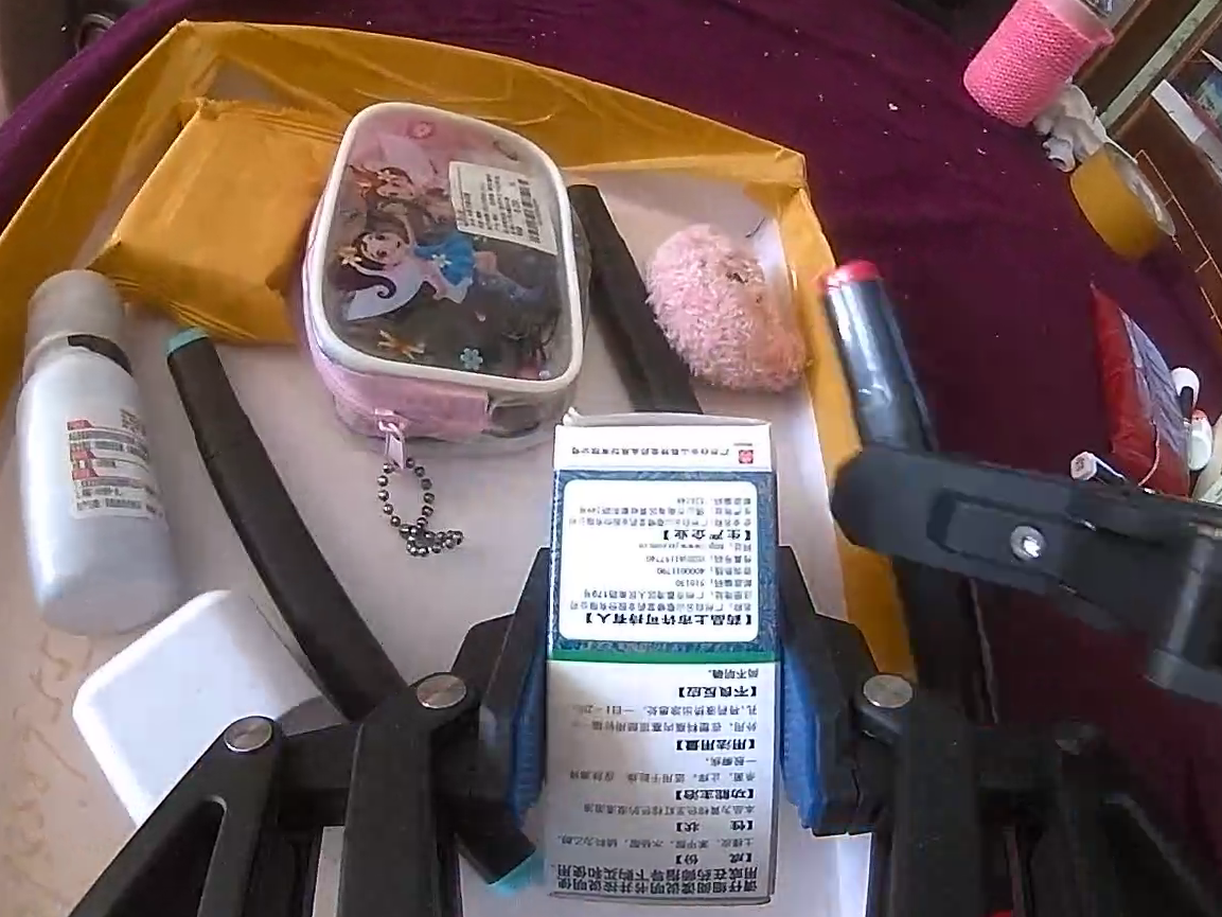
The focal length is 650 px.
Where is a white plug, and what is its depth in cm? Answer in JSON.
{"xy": [182, 695], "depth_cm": 6.9}
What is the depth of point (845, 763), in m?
0.07
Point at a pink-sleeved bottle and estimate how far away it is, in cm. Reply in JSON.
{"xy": [1031, 54], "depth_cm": 42.1}
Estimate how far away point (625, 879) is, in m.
0.07
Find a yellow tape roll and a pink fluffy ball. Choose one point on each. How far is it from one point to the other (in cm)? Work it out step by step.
Yellow tape roll: pixel (1120, 204), depth ≈ 42.8 cm
Pink fluffy ball: pixel (725, 325), depth ≈ 17.6 cm
Gap across the image ≈ 40.1 cm
Depth gap = 42.8 - 17.6 = 25.2 cm
Straight-line distance = √(gap across the image² + depth gap²) = √(40.1² + 25.2²) = 47.4 cm
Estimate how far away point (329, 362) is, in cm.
11.8
